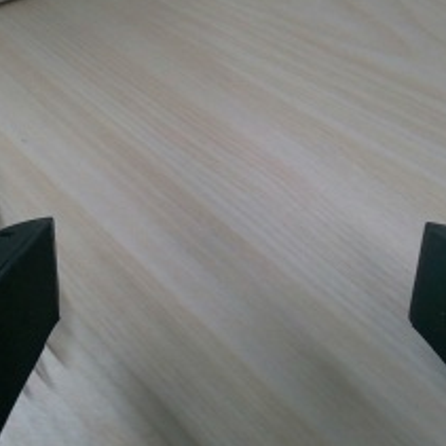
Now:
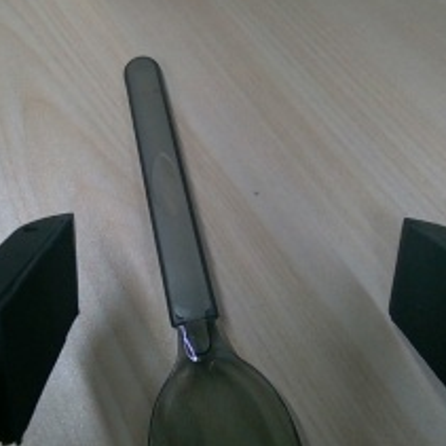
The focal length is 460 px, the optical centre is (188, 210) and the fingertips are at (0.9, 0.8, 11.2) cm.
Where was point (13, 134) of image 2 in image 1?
out of view
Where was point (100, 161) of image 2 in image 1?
out of view
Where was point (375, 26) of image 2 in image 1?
[108, 20]
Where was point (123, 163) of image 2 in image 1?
out of view
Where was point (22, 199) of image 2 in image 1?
out of view
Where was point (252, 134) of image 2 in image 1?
[21, 104]
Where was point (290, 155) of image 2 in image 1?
[48, 112]
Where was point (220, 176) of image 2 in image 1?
out of view
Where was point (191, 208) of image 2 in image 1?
out of view
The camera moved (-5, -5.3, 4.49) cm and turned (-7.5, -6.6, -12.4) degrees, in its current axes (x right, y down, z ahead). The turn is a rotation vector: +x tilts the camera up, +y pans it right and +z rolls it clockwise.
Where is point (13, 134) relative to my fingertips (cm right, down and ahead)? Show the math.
In image 1: out of view, so can't triangulate
Depth by eye ≈ 13.6 cm
Right of the camera = (x − centre x) × depth ÷ focal length = (13 − 188) × 13.6 ÷ 460 = -5.2 cm
Down from the camera = (y − centre y) × depth ÷ focal length = (134 − 210) × 13.6 ÷ 460 = -2.2 cm
From the fingertips = (right, down, depth) − fingertips = (-5.2, -2.2, 13.6) − (0.9, 0.8, 11.2) = (-6.1, -3.0, 2.4) cm
Between the fingers? no
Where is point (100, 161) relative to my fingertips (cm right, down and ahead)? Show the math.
In image 1: out of view, so can't triangulate
Depth by eye ≈ 13.0 cm
Right of the camera = (x − centre x) × depth ÷ focal length = (100 − 188) × 13.0 ÷ 460 = -2.5 cm
Down from the camera = (y − centre y) × depth ÷ focal length = (161 − 210) × 13.0 ÷ 460 = -1.4 cm
From the fingertips = (right, down, depth) − fingertips = (-2.5, -1.4, 13.0) − (0.9, 0.8, 11.2) = (-3.4, -2.2, 1.8) cm
Between the fingers? no
